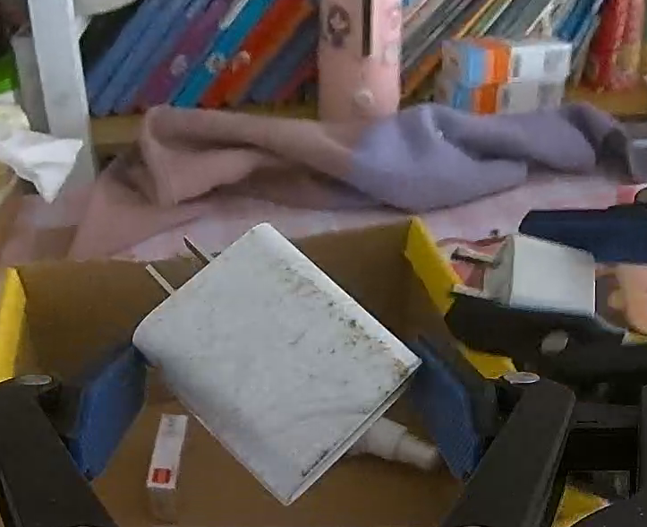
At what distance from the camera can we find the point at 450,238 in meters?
0.581

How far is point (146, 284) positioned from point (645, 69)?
0.779 meters

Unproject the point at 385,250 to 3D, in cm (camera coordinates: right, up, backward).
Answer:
(3.6, 0.7, -38.7)

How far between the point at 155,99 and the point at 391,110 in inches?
10.11

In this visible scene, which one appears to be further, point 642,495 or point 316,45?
point 316,45

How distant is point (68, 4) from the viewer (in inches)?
21.52

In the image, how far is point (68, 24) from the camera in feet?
1.828

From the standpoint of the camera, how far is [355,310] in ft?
0.459

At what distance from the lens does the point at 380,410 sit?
132mm

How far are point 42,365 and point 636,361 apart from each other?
34.0 centimetres

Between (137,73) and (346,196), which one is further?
(137,73)

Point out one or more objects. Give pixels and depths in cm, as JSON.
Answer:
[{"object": "small red-and-white carton", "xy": [167, 464], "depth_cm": 34.0}, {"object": "white tube", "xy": [395, 451], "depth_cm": 36.6}, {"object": "large scuffed white charger", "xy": [279, 357], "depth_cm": 13.6}, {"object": "open yellow cardboard box", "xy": [2, 321], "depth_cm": 30.3}]

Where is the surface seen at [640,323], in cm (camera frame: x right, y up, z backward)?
(20.6, -4.4, -40.1)

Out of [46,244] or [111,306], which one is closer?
[111,306]

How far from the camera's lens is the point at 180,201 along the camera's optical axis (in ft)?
1.829

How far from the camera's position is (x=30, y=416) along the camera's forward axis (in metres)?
0.088

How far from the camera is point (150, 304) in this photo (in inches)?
14.53

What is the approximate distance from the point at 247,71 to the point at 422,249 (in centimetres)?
40.7
